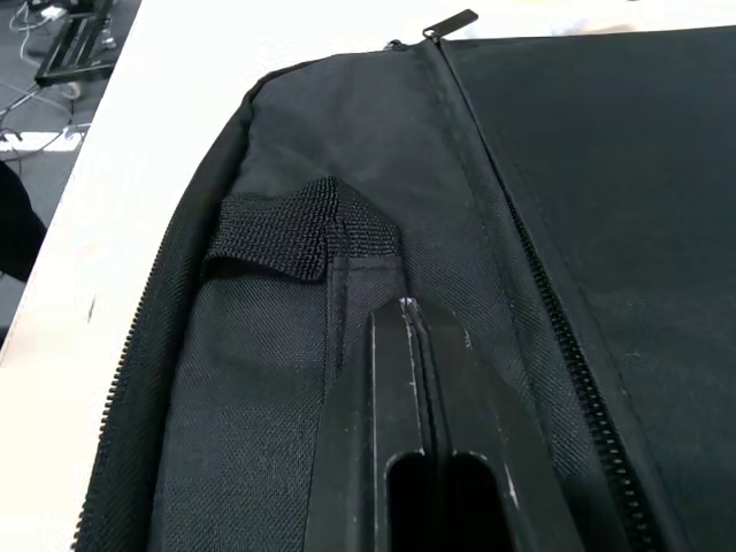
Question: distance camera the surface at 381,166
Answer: 0.152 m

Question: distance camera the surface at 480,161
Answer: 0.140 m

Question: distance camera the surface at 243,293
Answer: 0.119 m

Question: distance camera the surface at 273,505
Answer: 0.083 m

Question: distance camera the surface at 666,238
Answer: 0.119 m

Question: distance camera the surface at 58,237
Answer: 0.209 m

